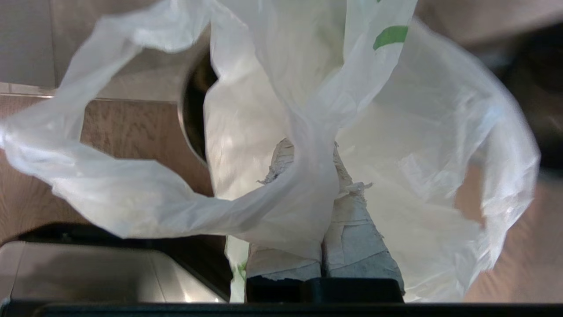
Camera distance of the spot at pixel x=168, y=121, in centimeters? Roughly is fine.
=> 65 centimeters
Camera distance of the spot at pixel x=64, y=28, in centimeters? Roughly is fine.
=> 61 centimeters
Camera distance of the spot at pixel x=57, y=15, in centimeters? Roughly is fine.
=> 60 centimeters
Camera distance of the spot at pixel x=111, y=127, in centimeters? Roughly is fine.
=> 65 centimeters
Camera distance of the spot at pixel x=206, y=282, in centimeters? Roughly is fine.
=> 45 centimeters
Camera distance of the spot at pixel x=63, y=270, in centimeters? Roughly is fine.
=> 43 centimeters
